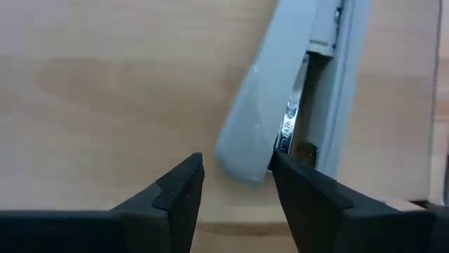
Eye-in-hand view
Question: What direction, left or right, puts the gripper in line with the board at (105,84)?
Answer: left

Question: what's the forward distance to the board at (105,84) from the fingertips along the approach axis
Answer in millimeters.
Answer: 168 mm

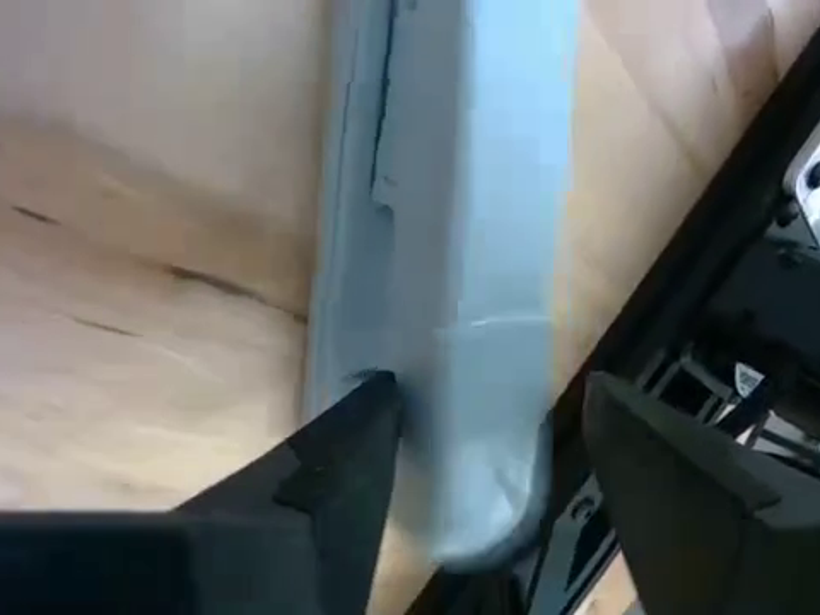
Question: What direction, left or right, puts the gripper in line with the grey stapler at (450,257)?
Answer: left

